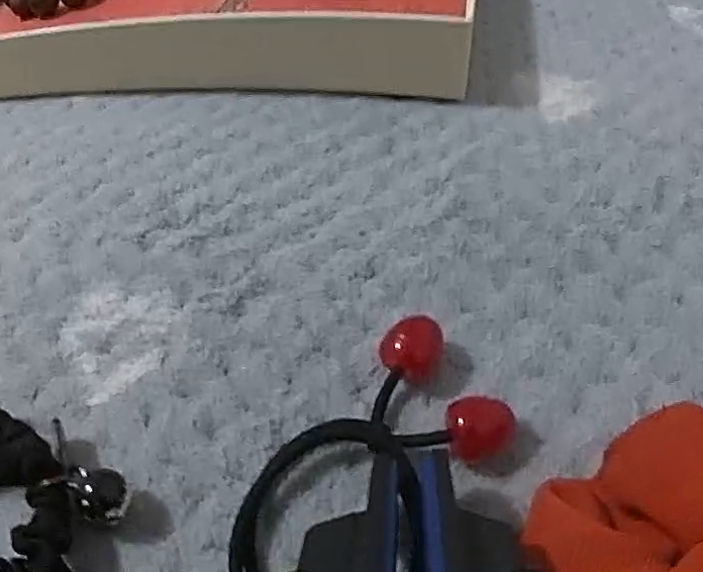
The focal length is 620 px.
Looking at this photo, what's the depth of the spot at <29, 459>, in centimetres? ~12.3 centimetres.
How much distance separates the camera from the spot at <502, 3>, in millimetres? ~292 millimetres.
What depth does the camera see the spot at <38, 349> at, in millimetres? ~163 millimetres.
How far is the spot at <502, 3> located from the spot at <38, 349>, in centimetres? ~26.7 centimetres.
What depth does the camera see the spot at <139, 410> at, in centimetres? ~14.9 centimetres.
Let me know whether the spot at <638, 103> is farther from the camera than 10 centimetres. Yes.
